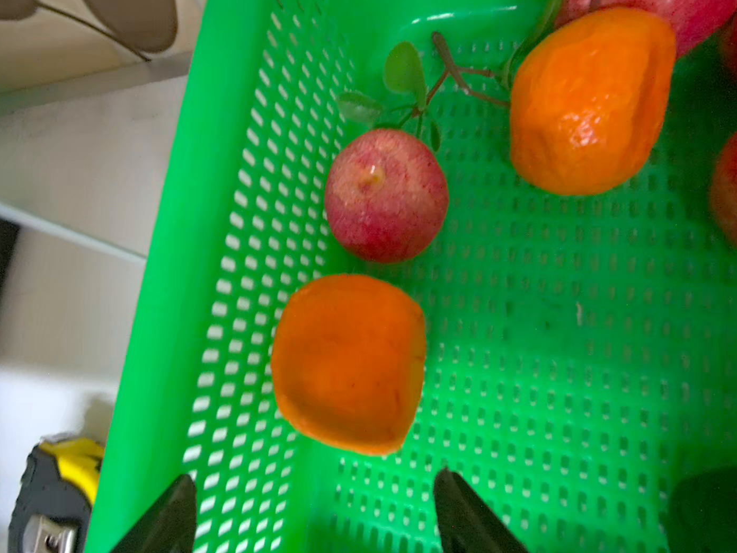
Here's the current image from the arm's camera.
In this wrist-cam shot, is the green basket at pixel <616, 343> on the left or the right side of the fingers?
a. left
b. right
b.
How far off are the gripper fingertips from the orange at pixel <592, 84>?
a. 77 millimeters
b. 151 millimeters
b.
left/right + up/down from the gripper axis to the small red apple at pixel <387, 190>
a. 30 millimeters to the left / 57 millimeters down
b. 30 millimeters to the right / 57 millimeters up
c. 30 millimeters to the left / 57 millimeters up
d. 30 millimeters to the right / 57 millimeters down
b.
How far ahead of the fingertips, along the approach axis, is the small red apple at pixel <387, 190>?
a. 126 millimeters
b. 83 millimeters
b.
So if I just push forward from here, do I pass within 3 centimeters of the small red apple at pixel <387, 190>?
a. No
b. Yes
a.
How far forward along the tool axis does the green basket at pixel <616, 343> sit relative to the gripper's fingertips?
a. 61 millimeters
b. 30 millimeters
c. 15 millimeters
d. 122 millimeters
a.
